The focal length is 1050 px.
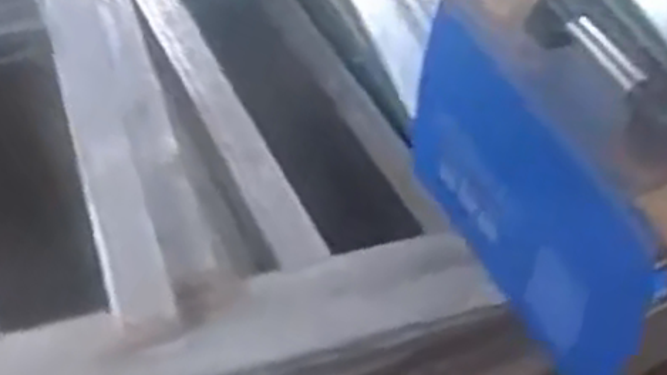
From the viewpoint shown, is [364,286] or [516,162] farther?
[364,286]

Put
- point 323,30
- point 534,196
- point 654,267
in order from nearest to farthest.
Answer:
1. point 654,267
2. point 534,196
3. point 323,30

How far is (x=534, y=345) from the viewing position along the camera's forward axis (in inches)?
46.31

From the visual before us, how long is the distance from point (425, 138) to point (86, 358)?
0.391m

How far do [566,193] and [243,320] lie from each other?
34.8 centimetres

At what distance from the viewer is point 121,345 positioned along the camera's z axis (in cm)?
103.0

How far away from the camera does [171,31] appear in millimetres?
1341

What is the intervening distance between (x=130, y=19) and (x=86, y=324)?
0.452 metres

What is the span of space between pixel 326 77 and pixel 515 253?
2.290ft

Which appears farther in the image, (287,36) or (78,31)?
(287,36)

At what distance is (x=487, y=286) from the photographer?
1.086 metres

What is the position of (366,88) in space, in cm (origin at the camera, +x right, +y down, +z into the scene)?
(4.9, -14.9, 158.6)

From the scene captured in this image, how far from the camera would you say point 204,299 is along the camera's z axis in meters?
1.121

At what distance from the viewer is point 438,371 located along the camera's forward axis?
1.188 metres

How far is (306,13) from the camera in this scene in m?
1.618

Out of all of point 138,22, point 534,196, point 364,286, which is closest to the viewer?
point 534,196

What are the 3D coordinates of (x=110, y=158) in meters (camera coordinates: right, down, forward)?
(-0.270, -0.036, 1.293)

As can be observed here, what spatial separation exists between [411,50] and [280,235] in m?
0.364

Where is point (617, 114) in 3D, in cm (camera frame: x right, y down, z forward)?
(25.0, -6.4, 91.2)

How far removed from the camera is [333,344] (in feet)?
3.422

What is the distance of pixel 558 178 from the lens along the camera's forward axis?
36.91 inches

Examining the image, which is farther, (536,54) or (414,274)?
(414,274)

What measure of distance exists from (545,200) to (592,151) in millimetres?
70
